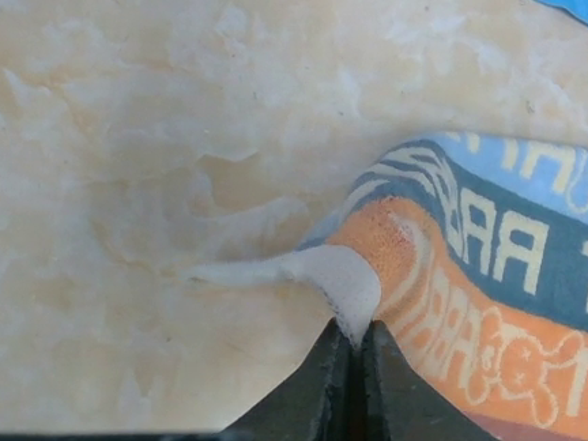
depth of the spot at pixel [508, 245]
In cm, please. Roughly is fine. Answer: 32
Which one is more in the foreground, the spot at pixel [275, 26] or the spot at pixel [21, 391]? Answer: spot at pixel [21, 391]
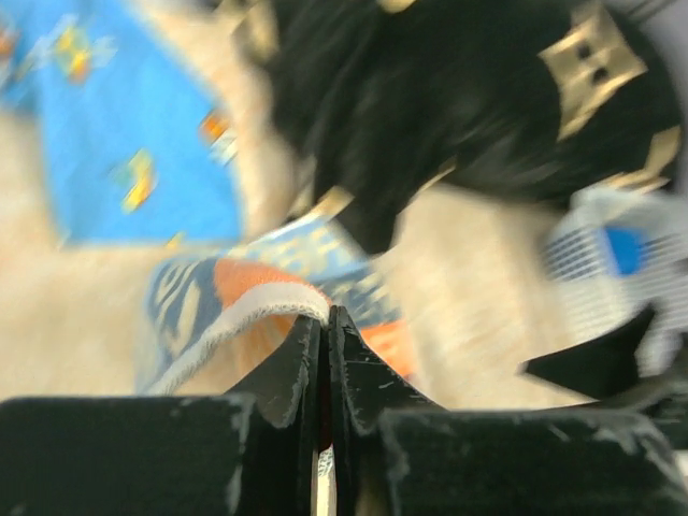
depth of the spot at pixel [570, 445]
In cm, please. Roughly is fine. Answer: 3
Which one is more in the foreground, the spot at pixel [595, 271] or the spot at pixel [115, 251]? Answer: spot at pixel [115, 251]
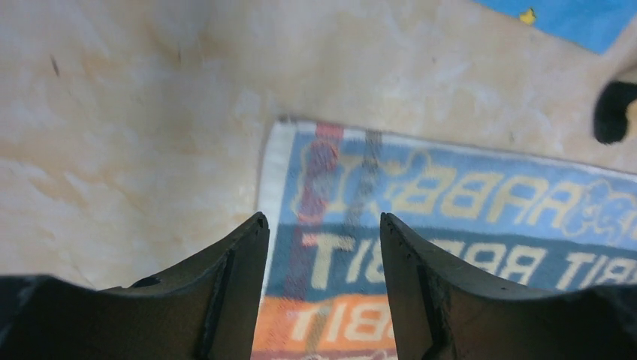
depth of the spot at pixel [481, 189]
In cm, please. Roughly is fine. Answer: 23
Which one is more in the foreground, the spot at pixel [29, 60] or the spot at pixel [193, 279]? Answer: spot at pixel [193, 279]
